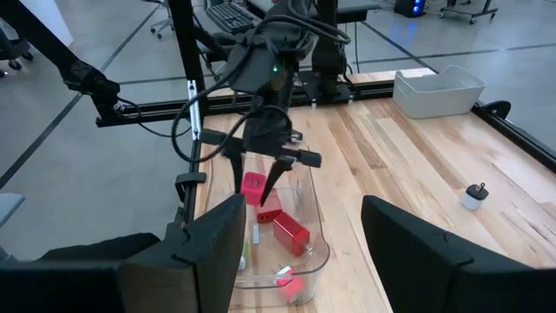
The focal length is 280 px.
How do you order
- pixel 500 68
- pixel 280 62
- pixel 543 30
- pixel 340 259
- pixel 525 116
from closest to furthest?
pixel 280 62 → pixel 340 259 → pixel 525 116 → pixel 500 68 → pixel 543 30

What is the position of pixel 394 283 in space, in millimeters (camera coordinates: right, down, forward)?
(35, 37, 82)

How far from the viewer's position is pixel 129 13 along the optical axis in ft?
16.29

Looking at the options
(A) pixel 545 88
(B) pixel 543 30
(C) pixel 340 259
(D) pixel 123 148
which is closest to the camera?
(C) pixel 340 259

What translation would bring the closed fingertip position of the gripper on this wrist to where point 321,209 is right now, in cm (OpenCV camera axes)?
(7.2, 7.5, 41.3)

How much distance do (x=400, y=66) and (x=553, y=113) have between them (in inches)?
56.51

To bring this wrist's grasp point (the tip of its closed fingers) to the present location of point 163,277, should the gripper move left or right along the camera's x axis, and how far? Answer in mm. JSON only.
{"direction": "left", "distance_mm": 29}

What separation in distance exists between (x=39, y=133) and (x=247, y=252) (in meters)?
2.80

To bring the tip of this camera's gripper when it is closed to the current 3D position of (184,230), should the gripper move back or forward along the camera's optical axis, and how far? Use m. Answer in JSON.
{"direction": "back", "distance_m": 0.035}

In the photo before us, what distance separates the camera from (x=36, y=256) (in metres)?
1.46

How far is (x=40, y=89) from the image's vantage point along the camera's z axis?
306.6cm

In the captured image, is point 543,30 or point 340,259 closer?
point 340,259

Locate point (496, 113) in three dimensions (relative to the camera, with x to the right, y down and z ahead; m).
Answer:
(0.573, -0.118, 0.730)

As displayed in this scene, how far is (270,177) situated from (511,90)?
3306 mm

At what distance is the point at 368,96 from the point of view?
2.749 feet

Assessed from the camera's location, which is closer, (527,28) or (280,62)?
(280,62)

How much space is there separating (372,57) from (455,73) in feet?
9.60

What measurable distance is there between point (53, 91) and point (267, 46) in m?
3.65

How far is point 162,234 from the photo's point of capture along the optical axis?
1.55 meters

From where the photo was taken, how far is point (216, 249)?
0.07 m

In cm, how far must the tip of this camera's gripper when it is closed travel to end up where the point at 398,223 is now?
3.8

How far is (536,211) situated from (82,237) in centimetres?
189.3

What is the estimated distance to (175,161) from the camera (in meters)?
2.04

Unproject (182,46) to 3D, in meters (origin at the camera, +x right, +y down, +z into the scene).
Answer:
(-0.225, -0.266, 0.665)

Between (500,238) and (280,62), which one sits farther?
(500,238)

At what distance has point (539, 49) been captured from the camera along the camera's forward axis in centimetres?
348.2

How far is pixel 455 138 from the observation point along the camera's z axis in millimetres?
673
